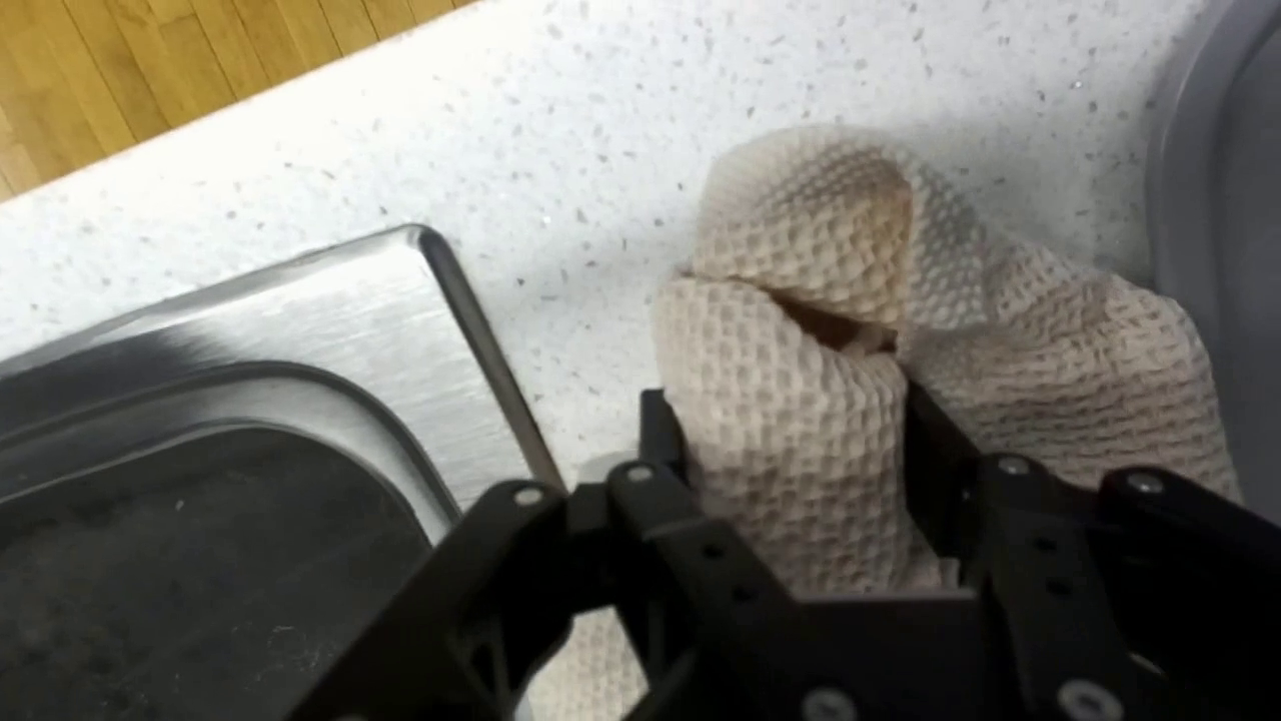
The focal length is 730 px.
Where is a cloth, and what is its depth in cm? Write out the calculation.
Pixel: (791, 381)
Opposite edges: (676, 411), (1128, 282)
Apparent size = √((1128 - 676)² + (411 - 282)²) = 470 px
True size ≈ 10.3 cm
Depth = focal length × true size / apparent size = 730 × 10.3 / 470 = 16.0 cm
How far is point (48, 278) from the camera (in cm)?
20.6
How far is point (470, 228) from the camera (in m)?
0.19
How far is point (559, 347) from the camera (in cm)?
19.8
